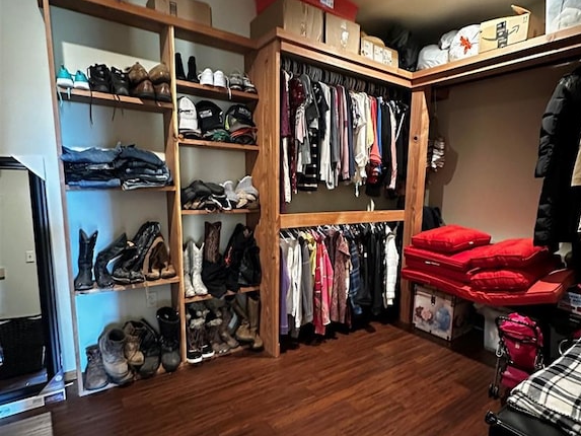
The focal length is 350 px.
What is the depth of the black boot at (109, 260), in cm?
213.8
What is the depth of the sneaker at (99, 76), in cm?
195.5
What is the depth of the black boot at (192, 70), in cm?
226.0
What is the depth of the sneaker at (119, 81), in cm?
199.5
